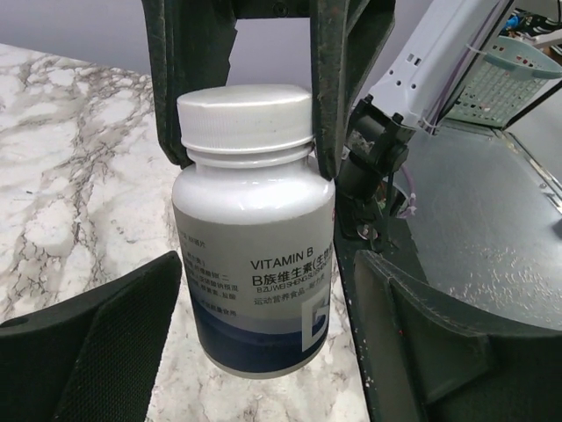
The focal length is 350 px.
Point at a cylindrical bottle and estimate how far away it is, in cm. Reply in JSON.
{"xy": [255, 201], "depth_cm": 8.8}
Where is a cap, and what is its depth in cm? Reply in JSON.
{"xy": [242, 119], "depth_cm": 8.1}
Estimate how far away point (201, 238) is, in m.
0.094
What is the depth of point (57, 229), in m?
0.368
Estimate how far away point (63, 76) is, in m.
0.567
